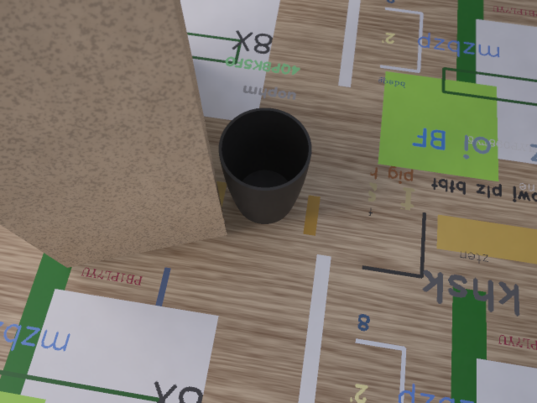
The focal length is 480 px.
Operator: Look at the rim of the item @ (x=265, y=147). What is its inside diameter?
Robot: 43 mm.
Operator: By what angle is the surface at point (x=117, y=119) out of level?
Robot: 90°.
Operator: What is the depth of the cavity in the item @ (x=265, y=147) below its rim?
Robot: 61 mm.
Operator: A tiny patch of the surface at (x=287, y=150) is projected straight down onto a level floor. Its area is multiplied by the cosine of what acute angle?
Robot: 85°.
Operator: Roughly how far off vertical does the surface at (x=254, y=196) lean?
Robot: 1°.
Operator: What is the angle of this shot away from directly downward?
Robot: 22°.
